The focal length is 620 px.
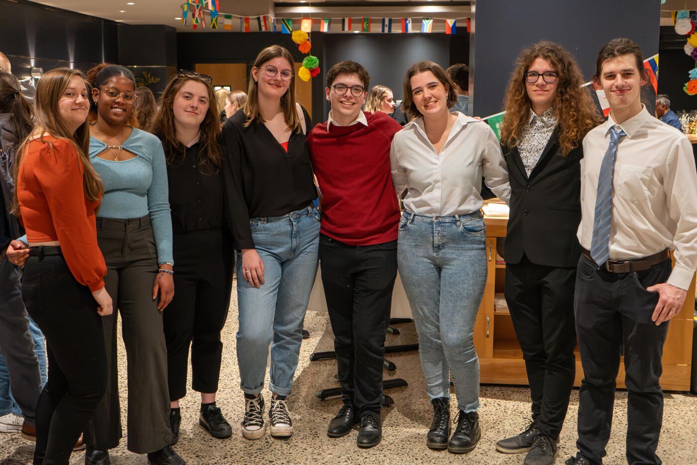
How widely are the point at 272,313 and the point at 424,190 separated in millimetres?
884

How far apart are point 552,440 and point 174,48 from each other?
1327cm

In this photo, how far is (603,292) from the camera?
231cm

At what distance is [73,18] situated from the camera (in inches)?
472

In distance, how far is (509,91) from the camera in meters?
2.65

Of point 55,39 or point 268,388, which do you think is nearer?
point 268,388

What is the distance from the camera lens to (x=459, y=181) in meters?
2.62

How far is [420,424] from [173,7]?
1015 centimetres

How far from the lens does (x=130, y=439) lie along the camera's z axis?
8.23ft

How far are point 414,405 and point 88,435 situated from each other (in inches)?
63.6

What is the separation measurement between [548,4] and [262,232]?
7.40 feet

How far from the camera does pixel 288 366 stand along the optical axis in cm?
295

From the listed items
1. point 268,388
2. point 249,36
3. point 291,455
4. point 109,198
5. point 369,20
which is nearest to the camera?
point 109,198

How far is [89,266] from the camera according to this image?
81.5 inches

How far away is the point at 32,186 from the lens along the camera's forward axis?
2.02 metres

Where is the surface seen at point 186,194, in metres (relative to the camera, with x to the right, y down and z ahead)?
(-0.69, -0.16, 2.65)

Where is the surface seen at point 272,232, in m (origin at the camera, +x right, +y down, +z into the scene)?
(-0.34, 0.00, 2.77)

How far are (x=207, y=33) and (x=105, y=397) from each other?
13.0 meters

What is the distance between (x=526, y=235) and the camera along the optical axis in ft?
8.27

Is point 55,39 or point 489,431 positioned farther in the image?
point 55,39

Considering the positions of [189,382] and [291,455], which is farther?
[189,382]

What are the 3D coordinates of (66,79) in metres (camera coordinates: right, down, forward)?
(-0.94, -0.51, 2.09)

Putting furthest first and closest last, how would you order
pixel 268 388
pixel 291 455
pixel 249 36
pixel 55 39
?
pixel 249 36, pixel 55 39, pixel 268 388, pixel 291 455
